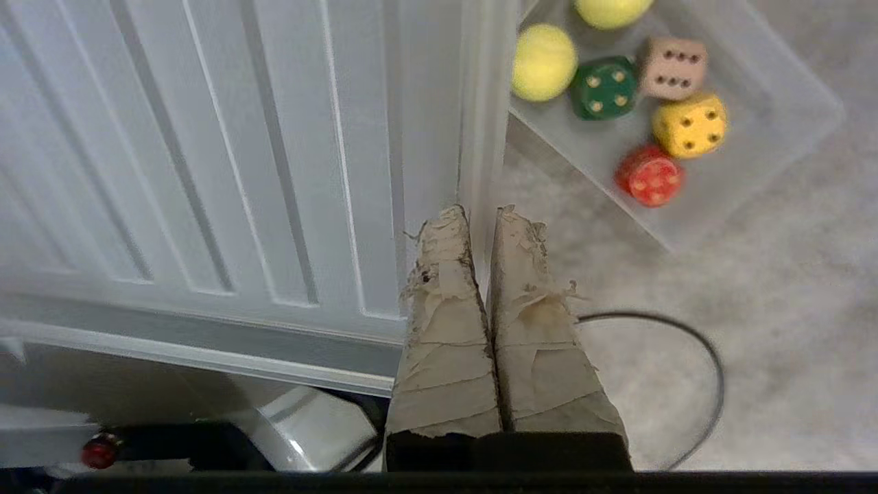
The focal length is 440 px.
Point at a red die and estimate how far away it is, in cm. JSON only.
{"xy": [649, 176], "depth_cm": 41.9}
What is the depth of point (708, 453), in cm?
62.2
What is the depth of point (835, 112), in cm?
35.9
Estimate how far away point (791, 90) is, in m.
0.39
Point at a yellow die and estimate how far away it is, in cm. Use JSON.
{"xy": [690, 126], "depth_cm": 39.6}
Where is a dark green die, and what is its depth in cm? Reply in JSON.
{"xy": [605, 88], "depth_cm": 38.6}
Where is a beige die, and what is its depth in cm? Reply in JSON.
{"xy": [671, 69], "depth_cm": 37.8}
